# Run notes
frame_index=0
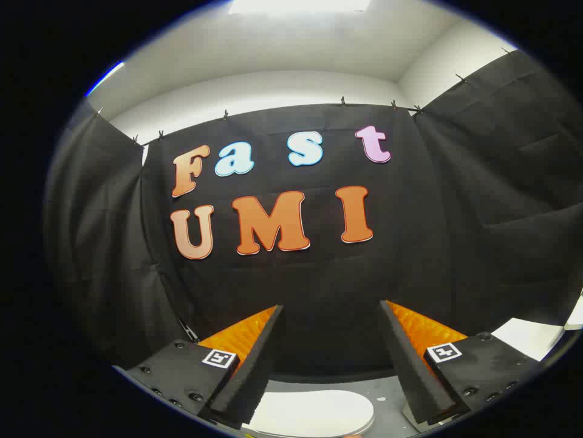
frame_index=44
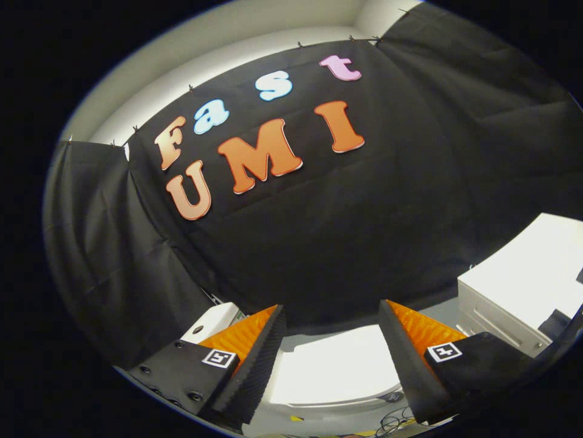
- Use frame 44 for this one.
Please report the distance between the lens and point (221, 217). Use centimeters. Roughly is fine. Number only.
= 108
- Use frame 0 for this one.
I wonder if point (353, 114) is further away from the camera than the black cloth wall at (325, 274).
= Yes.
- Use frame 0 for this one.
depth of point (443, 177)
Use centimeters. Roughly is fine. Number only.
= 101
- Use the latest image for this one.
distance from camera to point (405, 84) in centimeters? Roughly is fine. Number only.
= 80
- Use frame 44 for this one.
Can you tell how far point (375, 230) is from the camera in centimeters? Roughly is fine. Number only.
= 95
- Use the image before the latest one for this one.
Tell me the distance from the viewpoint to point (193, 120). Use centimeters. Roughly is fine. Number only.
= 172
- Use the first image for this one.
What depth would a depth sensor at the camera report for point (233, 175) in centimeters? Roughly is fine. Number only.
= 115
